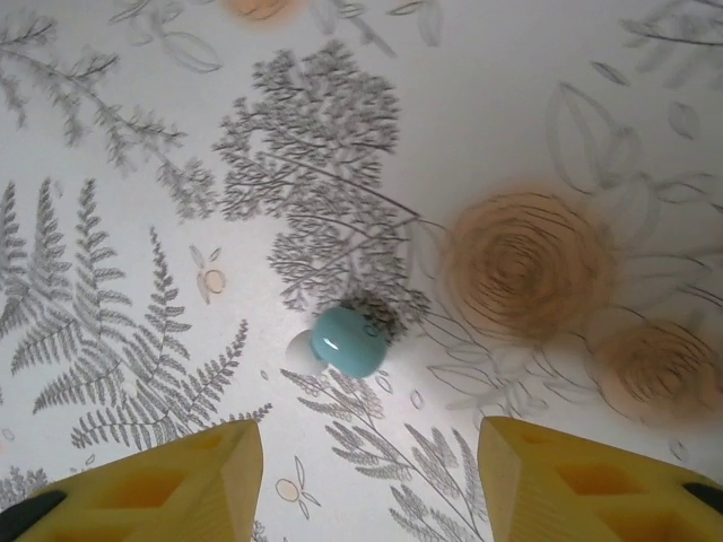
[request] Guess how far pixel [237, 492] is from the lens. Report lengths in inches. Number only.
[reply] 3.1
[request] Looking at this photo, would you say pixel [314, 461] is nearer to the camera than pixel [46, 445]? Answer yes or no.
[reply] Yes
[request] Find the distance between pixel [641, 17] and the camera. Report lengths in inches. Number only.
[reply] 3.7
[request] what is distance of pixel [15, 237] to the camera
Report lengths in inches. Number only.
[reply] 6.4
